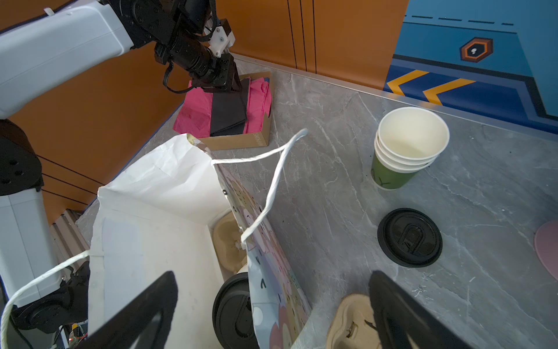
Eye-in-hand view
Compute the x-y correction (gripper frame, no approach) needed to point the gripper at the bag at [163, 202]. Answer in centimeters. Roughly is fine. The sideways and vertical offset from the gripper's axis to the bag at [163, 202] is 16 centimetres to the left and 8 centimetres down.
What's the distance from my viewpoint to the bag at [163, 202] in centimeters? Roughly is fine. About 28 centimetres from the camera.
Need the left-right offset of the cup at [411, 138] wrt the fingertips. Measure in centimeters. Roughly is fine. 21 centimetres to the right, approximately.
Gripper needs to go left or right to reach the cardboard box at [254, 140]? My answer: left.
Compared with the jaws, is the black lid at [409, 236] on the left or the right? My answer: right.
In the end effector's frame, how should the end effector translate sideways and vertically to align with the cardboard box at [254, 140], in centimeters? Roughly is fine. The gripper should go 5 centimetres to the left and 7 centimetres down.
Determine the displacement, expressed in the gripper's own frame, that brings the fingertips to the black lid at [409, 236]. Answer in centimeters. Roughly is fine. In the tool frame, the offset from the fingertips to the black lid at [409, 236] is 22 centimetres to the right, 15 centimetres down and 18 centimetres forward.
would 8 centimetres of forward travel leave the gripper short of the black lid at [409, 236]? yes
